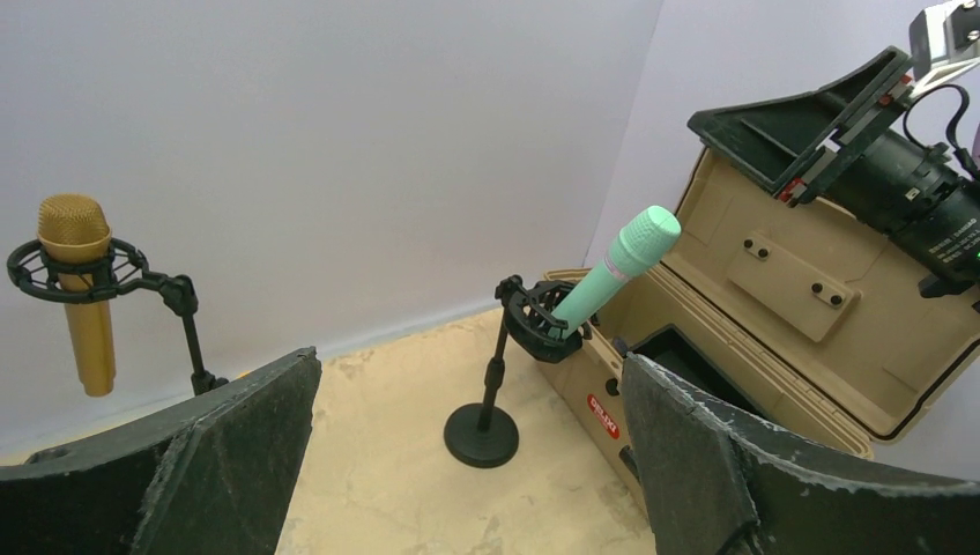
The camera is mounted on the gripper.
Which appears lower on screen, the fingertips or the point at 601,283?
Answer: the fingertips
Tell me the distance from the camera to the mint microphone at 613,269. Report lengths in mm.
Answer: 472
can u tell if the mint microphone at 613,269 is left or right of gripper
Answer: right
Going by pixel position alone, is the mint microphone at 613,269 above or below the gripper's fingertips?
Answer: above
